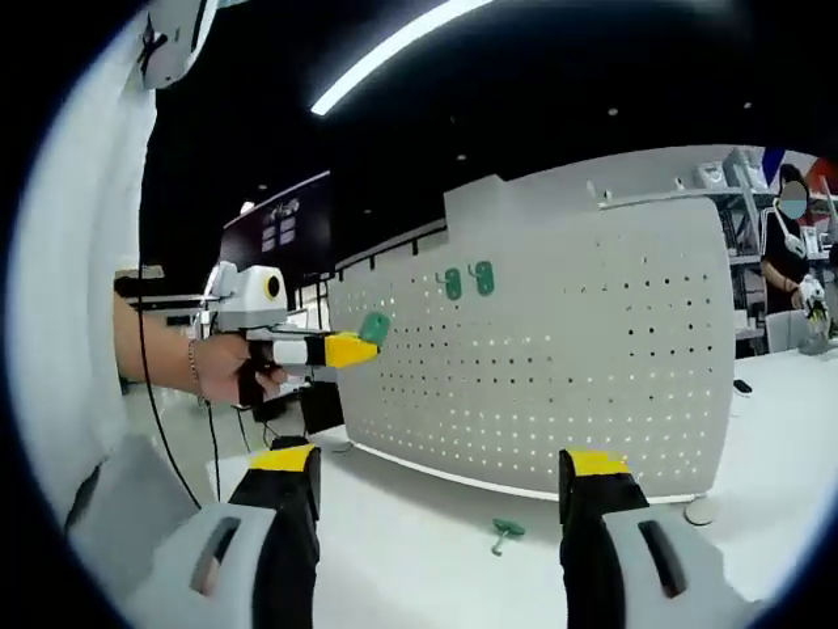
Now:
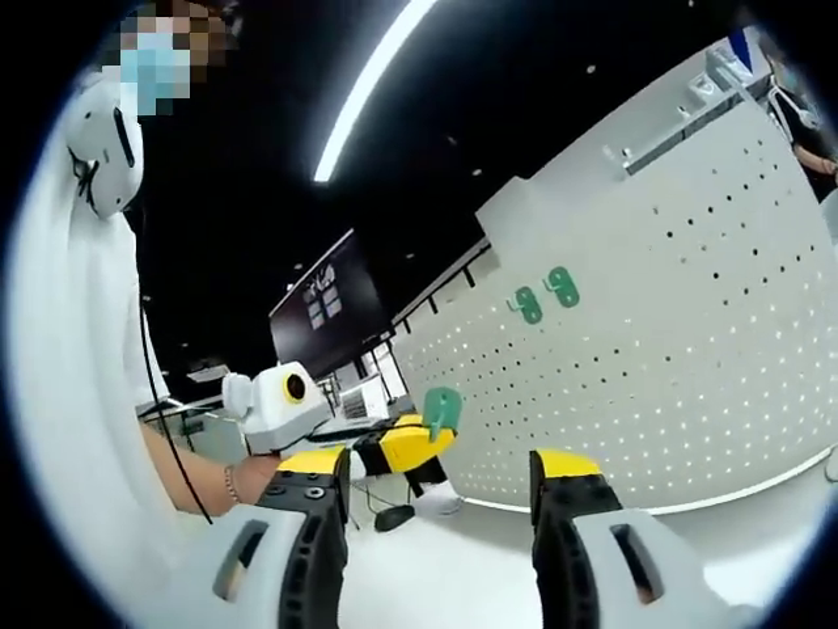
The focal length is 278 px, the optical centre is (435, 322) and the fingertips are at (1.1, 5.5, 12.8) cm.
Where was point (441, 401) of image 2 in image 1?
[376, 323]
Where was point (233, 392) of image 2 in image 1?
[225, 277]
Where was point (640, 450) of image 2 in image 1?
[529, 447]
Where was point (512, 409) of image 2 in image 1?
[415, 366]
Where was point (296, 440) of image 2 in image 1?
[260, 327]
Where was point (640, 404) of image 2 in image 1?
[535, 408]
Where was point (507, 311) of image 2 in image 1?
[434, 282]
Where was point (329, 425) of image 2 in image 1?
[284, 327]
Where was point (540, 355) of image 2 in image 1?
[449, 327]
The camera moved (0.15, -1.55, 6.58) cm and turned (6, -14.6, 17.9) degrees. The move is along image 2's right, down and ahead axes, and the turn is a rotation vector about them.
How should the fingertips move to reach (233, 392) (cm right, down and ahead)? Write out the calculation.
Same point in image 1: (225, 277)
Lens distortion: too large to triangulate
Depth by eye ≈ 16.6 cm
Right of the camera ≈ -15.4 cm
Down from the camera ≈ 5.4 cm
Offset = (right, down, depth) − fingertips = (-15.4, 5.4, 16.6) − (1.1, 5.5, 12.8) = (-16.5, -0.1, 3.8) cm
Between the fingers? no
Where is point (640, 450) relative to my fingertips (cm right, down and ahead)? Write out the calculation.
Same point in image 1: (529, 447)
Lens distortion: too large to triangulate
Depth by eye ≈ 22.2 cm
Right of the camera ≈ 23.0 cm
Down from the camera ≈ 14.4 cm
Offset = (right, down, depth) − fingertips = (23.0, 14.4, 22.2) − (1.1, 5.5, 12.8) = (21.9, 8.9, 9.4) cm
Between the fingers? no
